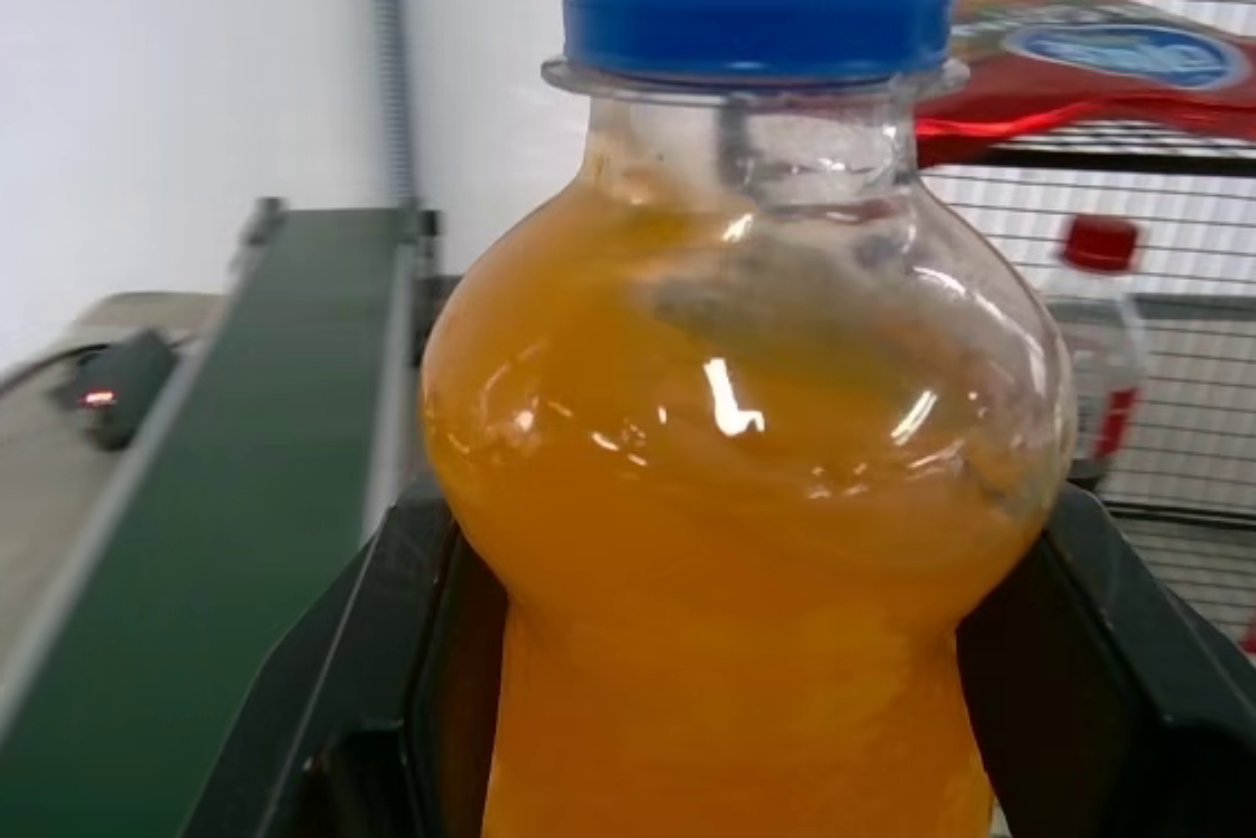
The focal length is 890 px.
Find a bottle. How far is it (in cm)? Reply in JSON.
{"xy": [749, 528], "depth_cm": 6.6}
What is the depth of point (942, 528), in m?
0.067
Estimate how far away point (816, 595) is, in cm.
6.8
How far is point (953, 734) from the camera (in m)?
0.083
